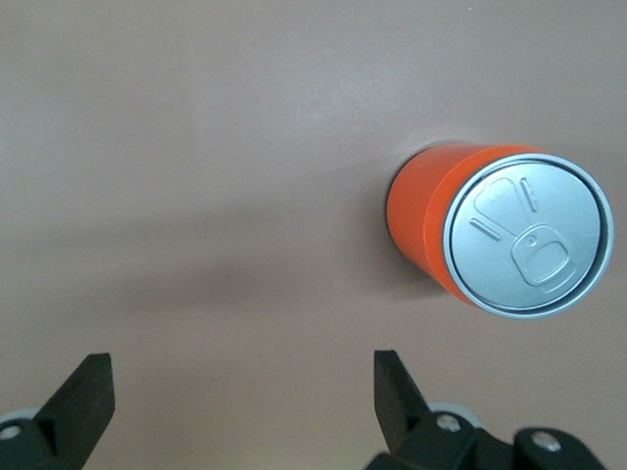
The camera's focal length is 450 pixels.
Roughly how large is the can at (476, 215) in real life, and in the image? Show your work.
Actual size ≈ 24.9 cm
Edges: (393, 182), (606, 267)
Size in the image = sqrt((606 - 393)^2 + (267 - 182)^2) = 229 px
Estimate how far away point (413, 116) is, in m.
0.615
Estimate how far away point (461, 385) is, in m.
0.664
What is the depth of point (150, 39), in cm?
60.7
